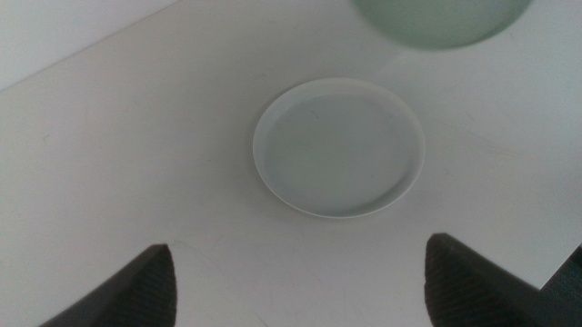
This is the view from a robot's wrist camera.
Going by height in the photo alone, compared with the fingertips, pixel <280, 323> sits lower.
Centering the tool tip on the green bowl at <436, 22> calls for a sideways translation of 132 mm to the right.
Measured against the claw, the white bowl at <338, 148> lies right.
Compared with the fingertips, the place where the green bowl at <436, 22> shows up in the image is higher.
